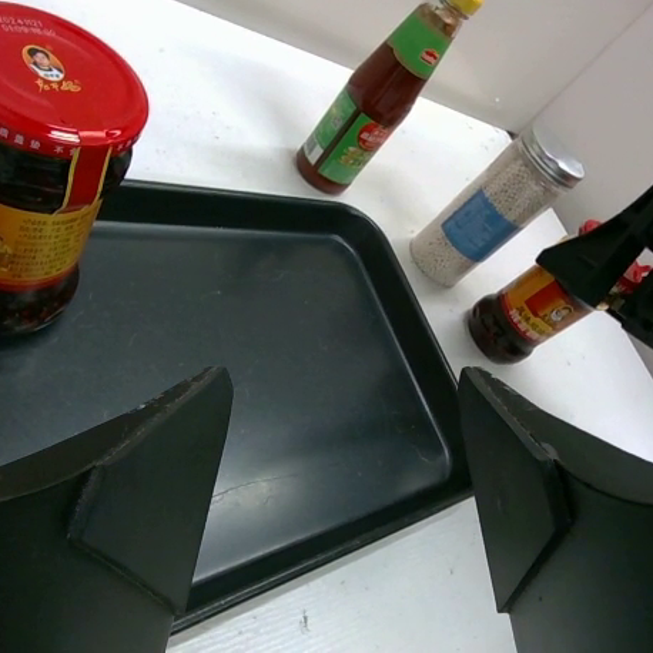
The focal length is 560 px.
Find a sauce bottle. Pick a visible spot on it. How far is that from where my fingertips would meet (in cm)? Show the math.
Where the fingertips would meet: pixel (342, 381), depth: about 14.9 cm
Sauce bottle: pixel (385, 86), depth: about 40.6 cm
Ahead = object depth - fingertip depth = 40.6 - 14.9 = 25.7 cm
Right of the fingertips: about 2.3 cm
Down from the fingertips: about -18.7 cm
Distance = sqrt(ahead^2 + right^2 + down^2) = sqrt(25.7^2 + 2.3^2 + (-18.7)^2) = 31.9 cm
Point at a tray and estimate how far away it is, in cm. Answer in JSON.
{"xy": [280, 290], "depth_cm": 38.7}
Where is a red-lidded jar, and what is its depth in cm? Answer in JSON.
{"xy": [36, 111], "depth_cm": 17.3}
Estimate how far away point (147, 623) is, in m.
0.095
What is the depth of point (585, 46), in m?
0.778
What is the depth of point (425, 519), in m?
0.357
